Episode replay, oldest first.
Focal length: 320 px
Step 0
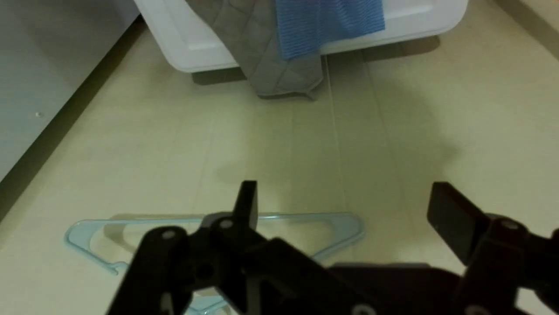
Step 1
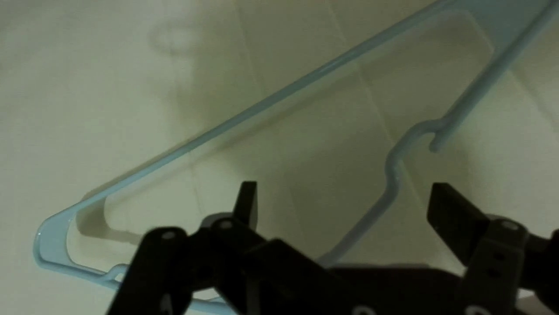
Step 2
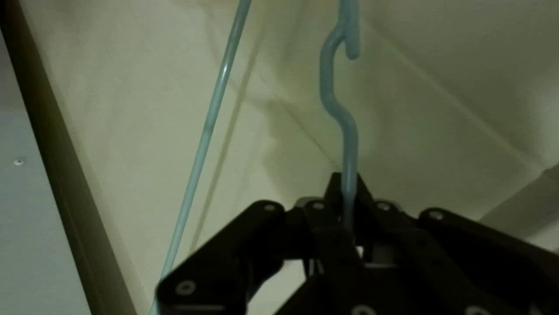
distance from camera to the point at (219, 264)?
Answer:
9.3 cm.
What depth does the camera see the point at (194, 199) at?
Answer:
35.3 cm.
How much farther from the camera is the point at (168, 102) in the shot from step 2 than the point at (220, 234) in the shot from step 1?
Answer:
26.1 cm.
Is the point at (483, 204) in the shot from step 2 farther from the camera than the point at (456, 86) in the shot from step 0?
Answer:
No.
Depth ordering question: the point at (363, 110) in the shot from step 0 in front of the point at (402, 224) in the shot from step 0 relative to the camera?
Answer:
No.
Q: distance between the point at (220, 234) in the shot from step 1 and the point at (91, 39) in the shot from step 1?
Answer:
42.4 cm.
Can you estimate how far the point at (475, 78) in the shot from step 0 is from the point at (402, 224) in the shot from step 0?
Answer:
37.1 cm.
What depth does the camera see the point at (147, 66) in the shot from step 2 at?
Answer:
39.5 cm.
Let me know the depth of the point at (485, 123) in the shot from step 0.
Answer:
54.1 cm.
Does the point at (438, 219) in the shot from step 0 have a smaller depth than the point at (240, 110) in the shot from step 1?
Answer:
Yes.
